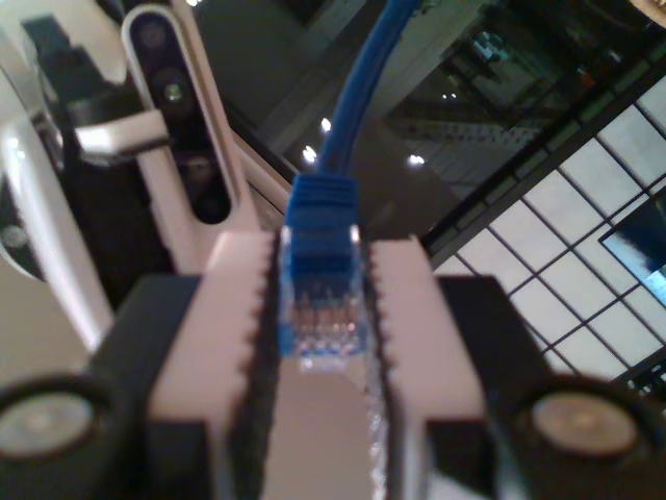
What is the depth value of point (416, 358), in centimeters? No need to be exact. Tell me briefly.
Point (416, 358) sits 9 cm from the camera.

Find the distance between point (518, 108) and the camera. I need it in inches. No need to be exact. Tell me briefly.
The z-distance from the camera to point (518, 108) is 99 in.

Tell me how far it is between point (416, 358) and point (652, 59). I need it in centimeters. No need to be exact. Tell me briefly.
Point (416, 358) and point (652, 59) are 249 cm apart.

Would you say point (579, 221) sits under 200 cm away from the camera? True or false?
false

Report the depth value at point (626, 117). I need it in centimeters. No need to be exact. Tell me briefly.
Point (626, 117) lies at roughly 224 cm from the camera.

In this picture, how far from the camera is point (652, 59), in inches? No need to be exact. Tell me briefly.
Looking through the camera, point (652, 59) is about 87 in away.

